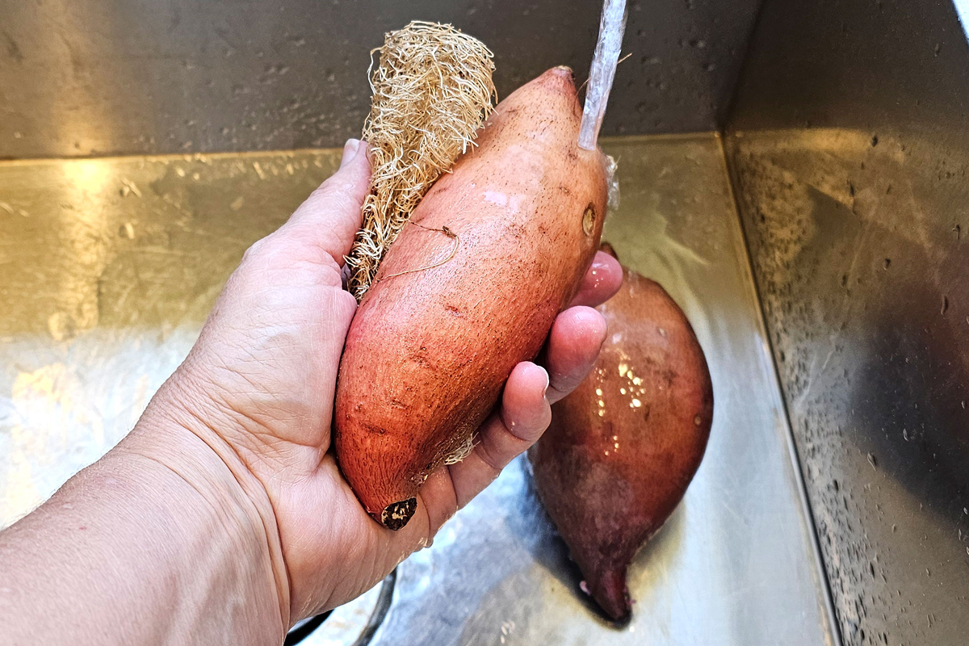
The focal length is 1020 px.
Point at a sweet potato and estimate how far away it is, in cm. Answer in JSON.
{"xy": [466, 295], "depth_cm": 34.2}
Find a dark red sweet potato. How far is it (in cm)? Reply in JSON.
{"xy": [625, 440], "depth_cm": 44.3}
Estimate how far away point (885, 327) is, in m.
0.461
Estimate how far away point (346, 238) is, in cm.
40.1
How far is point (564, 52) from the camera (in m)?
0.589
